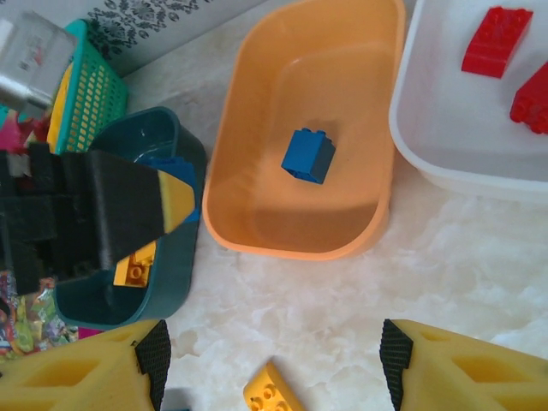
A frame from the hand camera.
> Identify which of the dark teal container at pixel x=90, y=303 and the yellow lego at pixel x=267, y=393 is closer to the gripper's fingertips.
yellow lego
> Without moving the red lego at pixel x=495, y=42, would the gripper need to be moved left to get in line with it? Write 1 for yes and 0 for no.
0
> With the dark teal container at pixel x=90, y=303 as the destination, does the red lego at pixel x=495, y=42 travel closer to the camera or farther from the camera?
farther
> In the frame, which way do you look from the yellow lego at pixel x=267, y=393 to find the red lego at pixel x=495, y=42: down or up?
up
